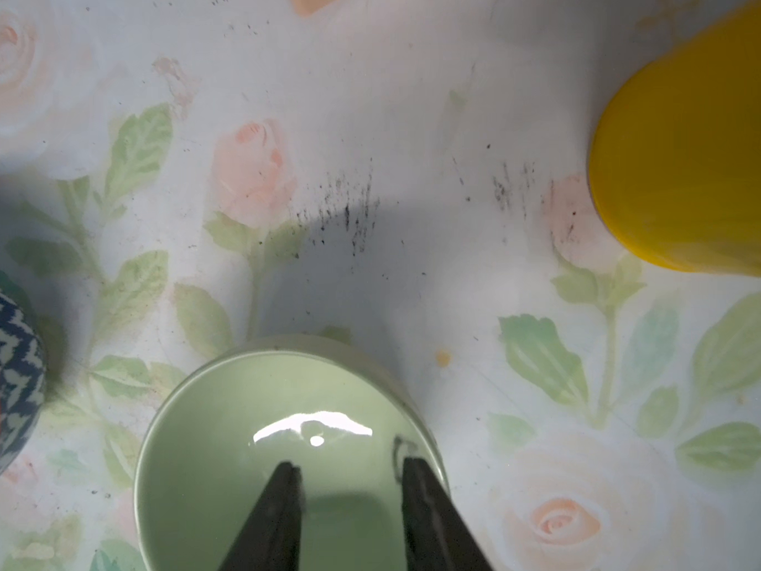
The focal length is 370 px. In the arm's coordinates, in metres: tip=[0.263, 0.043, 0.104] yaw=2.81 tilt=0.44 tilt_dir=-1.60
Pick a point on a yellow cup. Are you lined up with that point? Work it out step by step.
Yellow cup: pixel (729, 159)
Going straight down, the gripper lands at: (368, 359)
Error right in the picture ≈ 0.102 m
Error up in the picture ≈ 0.078 m
Picture right, in the arm's axes = (cos(yaw), sin(yaw)) = (cos(2.81), sin(2.81)) = (-0.946, 0.326)
Picture up, in the arm's axes = (-sin(yaw), cos(yaw)) = (-0.326, -0.946)
Move = error right × picture right + error up × picture up = 0.102 × (-0.946, 0.326) + 0.078 × (-0.326, -0.946) = (-0.122, -0.041) m
New position = tip + move = (0.263, 0.043) + (-0.122, -0.041) = (0.141, 0.002) m
Distance to move = √((-0.122)² + (-0.041)²) = 0.129 m
Lined up (within 0.02 m)? 0.129 ≥ 0.02, so no
